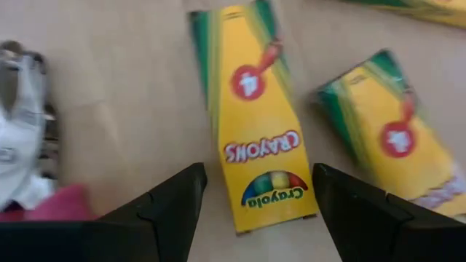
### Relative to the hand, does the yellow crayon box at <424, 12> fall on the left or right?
Right!

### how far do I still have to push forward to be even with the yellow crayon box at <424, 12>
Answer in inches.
0.5 inches ahead.

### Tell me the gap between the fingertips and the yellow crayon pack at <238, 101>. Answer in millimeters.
I estimate 35 millimeters.

